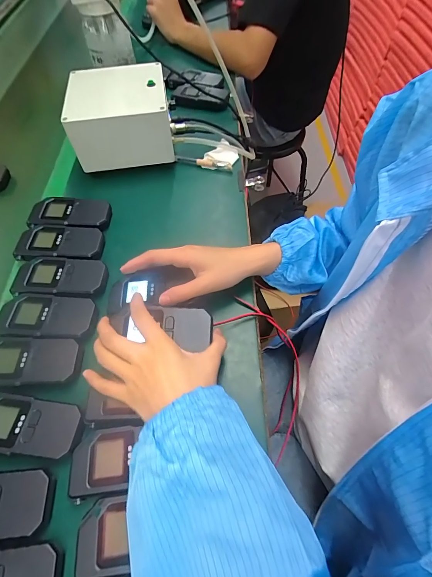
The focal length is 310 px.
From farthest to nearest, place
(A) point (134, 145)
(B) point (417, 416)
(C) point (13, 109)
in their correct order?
(C) point (13, 109)
(A) point (134, 145)
(B) point (417, 416)

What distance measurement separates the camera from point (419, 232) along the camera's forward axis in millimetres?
220

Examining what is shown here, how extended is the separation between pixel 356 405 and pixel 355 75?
1.779 meters

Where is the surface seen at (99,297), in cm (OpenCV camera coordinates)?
(-15.2, 1.1, 40.3)

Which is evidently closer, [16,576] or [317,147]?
[16,576]

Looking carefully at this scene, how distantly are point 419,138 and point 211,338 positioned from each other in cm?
25.8

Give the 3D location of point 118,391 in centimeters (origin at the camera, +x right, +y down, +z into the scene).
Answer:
(-9.7, 10.3, 30.8)

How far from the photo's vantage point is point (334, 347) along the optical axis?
0.305m

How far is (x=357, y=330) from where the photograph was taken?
0.940 feet

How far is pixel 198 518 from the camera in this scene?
22.5 cm

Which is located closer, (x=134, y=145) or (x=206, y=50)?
(x=134, y=145)

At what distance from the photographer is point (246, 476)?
234 millimetres

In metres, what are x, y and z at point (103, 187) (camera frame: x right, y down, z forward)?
(-0.193, -0.174, 0.530)

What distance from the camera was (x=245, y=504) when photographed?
221 millimetres

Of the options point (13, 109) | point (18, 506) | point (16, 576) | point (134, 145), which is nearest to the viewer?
point (16, 576)

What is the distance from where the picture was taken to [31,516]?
11.12 inches

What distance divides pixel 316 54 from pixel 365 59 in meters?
0.921

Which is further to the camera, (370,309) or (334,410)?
(334,410)

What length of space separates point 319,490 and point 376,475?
0.185 metres

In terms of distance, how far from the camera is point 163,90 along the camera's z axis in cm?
56.2

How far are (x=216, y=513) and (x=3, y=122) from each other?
0.830m

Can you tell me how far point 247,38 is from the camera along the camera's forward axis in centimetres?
66.7

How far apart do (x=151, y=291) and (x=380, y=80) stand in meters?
1.505
